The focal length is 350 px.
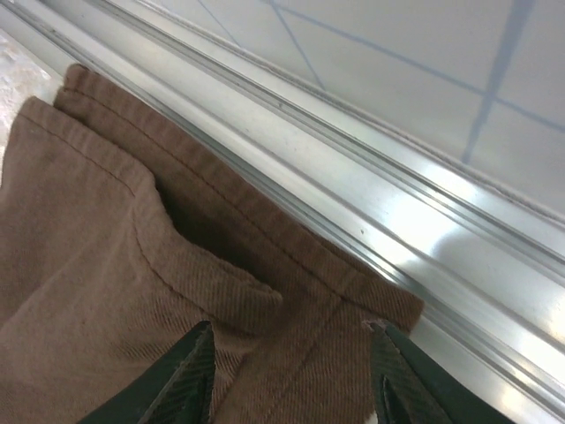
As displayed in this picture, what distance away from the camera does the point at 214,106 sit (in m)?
0.211

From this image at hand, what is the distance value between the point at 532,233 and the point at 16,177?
261mm

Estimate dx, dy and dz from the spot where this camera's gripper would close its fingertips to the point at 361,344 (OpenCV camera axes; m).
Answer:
(0.023, 0.009, 0.021)

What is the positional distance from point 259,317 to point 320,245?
41 millimetres

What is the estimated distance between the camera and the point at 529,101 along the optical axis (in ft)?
0.270

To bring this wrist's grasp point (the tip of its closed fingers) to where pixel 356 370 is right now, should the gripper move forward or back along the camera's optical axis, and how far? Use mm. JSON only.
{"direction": "forward", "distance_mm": 20}

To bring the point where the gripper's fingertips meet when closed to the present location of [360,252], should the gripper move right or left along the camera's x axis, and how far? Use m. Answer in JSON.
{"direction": "right", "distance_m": 0.028}

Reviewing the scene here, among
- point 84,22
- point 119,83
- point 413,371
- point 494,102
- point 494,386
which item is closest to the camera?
point 413,371

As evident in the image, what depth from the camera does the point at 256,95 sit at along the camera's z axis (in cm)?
20.2

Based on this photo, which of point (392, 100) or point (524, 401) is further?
point (392, 100)

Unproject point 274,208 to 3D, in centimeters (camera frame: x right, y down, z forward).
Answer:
(-0.5, -0.2, 14.1)

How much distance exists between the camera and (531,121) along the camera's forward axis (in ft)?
0.295

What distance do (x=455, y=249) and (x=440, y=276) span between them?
0.029 metres

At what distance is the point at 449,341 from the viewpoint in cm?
12.2

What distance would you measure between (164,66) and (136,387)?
22.2 centimetres

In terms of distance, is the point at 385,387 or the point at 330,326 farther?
the point at 330,326

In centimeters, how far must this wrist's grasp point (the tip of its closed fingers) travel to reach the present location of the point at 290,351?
3.2

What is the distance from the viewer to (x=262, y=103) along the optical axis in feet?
0.655

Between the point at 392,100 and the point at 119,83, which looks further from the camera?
the point at 119,83

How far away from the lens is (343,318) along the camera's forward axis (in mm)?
120

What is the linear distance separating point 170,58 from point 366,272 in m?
0.196

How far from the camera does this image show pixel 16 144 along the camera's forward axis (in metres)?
0.195

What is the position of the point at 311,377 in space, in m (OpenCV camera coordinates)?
(0.009, 0.057, 0.121)

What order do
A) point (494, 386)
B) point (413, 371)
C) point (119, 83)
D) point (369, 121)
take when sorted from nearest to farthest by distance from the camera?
point (413, 371) → point (494, 386) → point (369, 121) → point (119, 83)

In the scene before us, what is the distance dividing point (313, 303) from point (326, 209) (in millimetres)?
41

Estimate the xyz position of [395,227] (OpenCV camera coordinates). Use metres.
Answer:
(0.050, 0.007, 0.160)

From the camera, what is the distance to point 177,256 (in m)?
0.102
